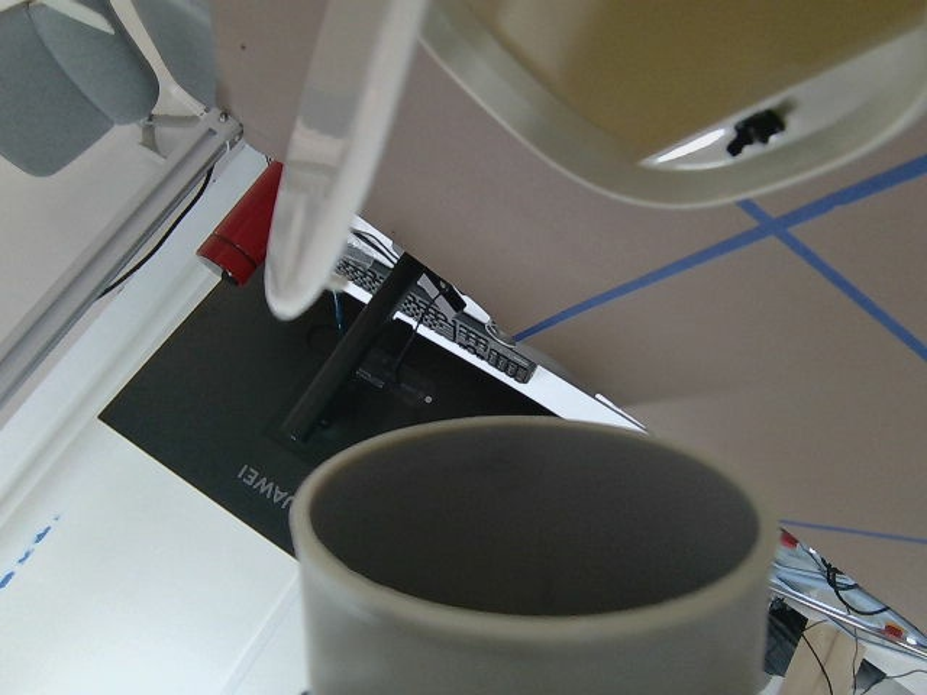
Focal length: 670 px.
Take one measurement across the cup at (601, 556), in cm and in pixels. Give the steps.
Physical span ~ 7.5 cm
Endpoints: (297, 556), (771, 556)
Apparent span = 771 - 297 = 474 px
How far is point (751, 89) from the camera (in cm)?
17.9
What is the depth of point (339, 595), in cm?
9.4
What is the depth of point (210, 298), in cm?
92.8
